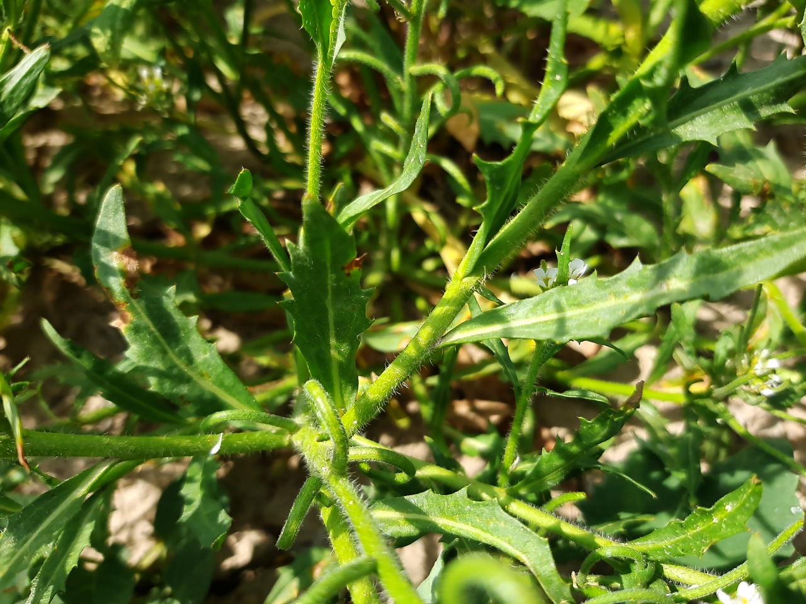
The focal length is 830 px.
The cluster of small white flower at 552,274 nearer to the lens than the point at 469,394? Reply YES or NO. YES
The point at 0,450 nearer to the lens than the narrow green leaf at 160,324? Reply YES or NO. YES
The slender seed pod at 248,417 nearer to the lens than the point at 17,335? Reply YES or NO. YES
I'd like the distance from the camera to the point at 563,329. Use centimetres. 13.8 centimetres
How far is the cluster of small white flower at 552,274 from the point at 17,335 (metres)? 0.156 metres
